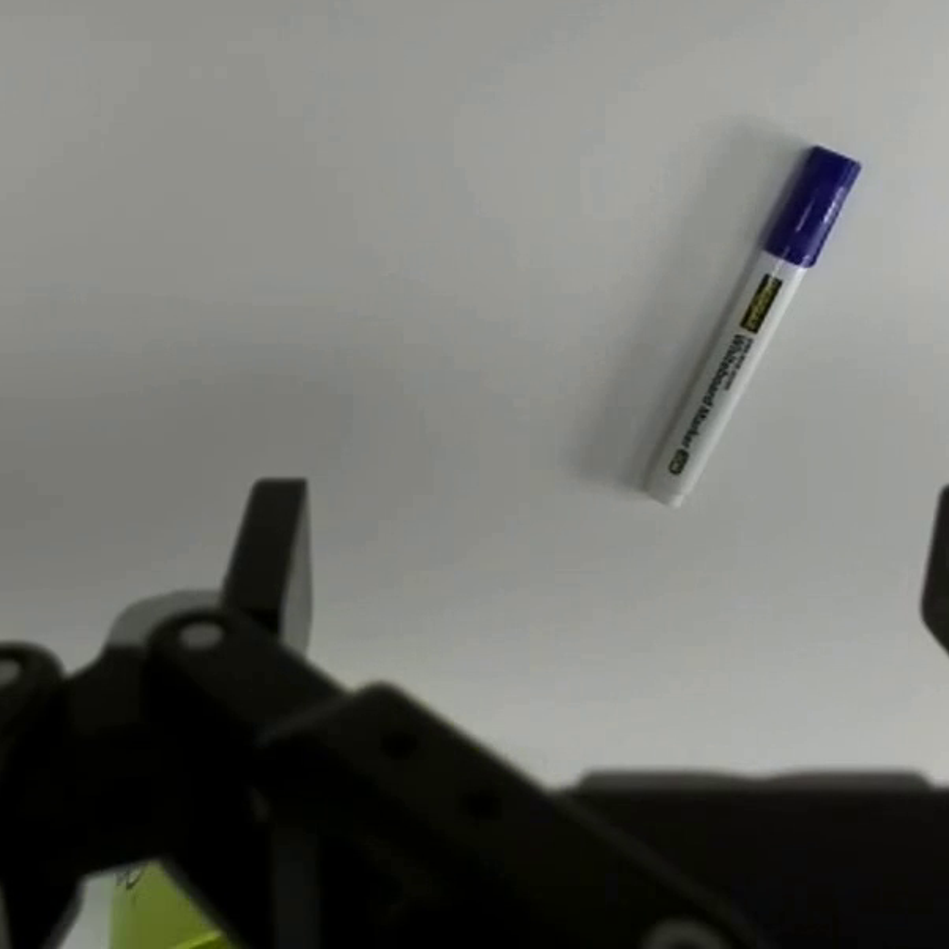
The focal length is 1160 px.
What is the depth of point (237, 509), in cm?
39.5
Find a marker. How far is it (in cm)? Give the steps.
Position in the image: (826, 174)
Edges: (662, 500), (838, 154)
Span in pixels = √((838 - 662)² + (500 - 154)²) = 388 px
Physical span ≈ 13.1 cm
Depth = focal length × physical span / span in pixels = 1160 × 13.1 / 388 = 39.2 cm
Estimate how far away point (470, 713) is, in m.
0.446
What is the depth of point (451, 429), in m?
0.399
